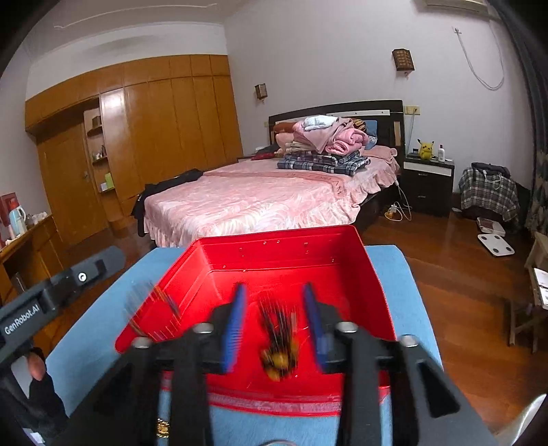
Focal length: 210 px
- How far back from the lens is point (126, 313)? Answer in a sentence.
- The estimated depth of point (126, 313) from the camera is 0.9 ft.
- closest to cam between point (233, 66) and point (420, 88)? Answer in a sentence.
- Measured from the camera, the closer of point (233, 66) and point (420, 88) is point (420, 88).
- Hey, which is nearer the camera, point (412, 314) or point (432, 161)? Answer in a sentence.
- Of point (412, 314) and point (432, 161), the one in front from the camera's view is point (412, 314).
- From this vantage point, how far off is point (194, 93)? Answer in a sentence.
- In this image, the depth of point (194, 93) is roughly 8.9 ft.
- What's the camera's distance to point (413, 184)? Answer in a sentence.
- The distance between the camera and point (413, 184) comes out to 4.9 ft.
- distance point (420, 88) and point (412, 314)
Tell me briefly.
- The straight-line distance between point (420, 88) and point (412, 314) is 7.4 ft.
